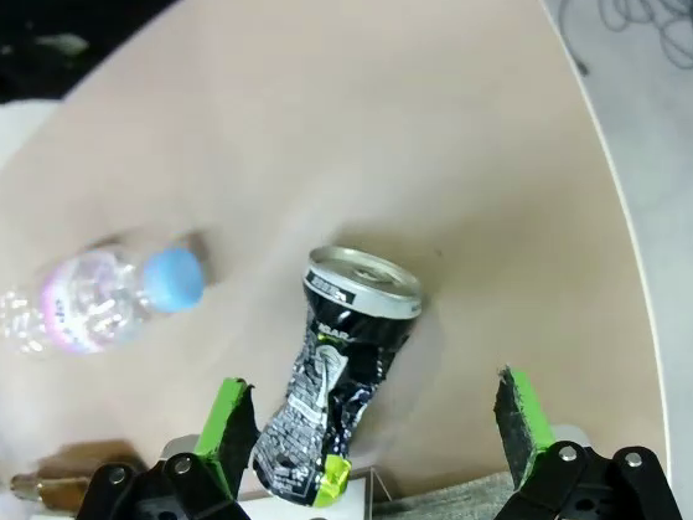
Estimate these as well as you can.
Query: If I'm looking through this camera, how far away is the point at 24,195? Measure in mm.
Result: It's roughly 271 millimeters from the lens.
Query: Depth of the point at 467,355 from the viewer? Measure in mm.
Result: Maybe 229 millimeters.
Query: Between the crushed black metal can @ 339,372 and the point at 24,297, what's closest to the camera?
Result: The crushed black metal can @ 339,372 is the nearer one.
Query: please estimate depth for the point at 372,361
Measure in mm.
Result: About 190 millimeters from the camera.
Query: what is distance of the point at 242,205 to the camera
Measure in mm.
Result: About 236 millimeters from the camera.
